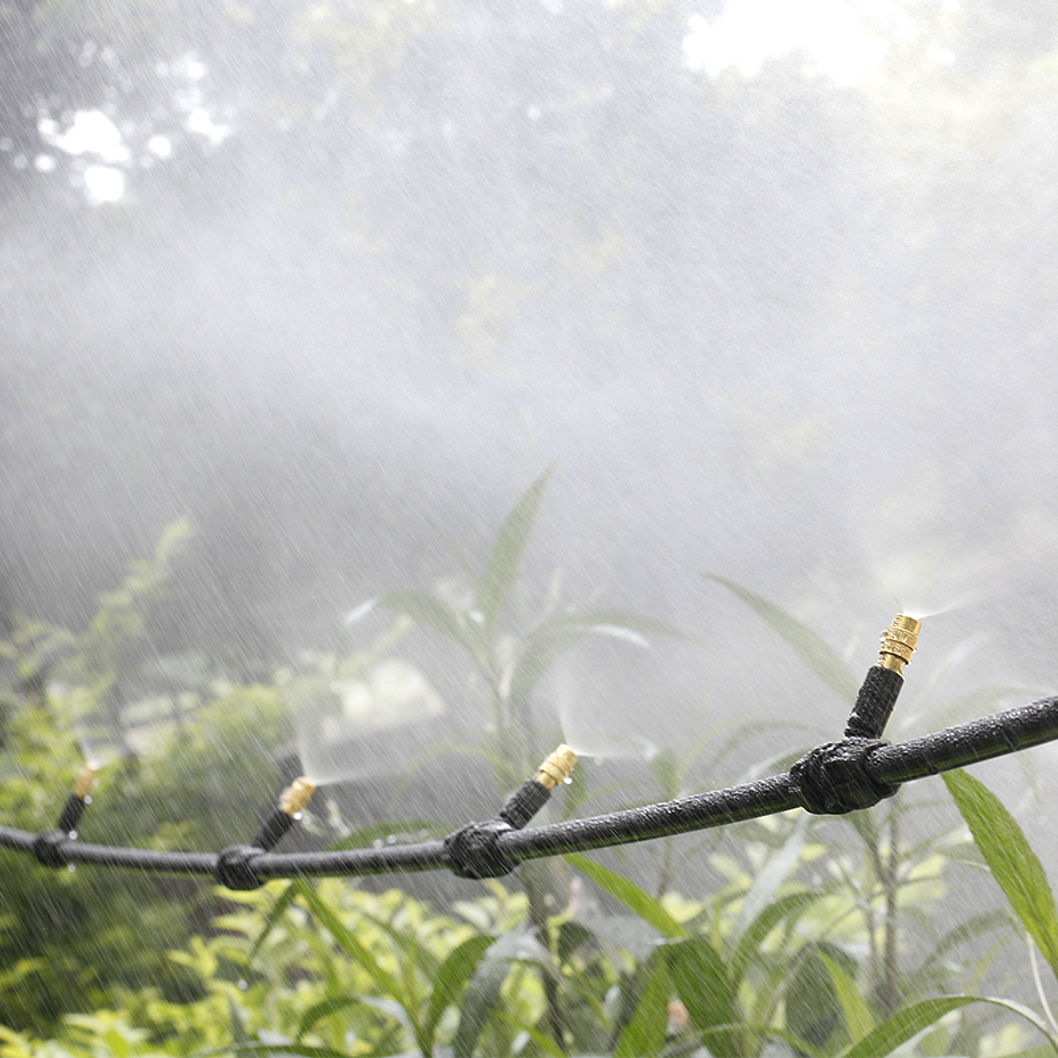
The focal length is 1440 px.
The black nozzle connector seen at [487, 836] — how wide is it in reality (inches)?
0.8 inches
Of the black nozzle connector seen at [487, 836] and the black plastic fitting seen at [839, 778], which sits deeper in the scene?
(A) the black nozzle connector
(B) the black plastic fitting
A
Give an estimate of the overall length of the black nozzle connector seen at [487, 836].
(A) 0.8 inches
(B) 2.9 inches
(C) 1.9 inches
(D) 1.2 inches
C
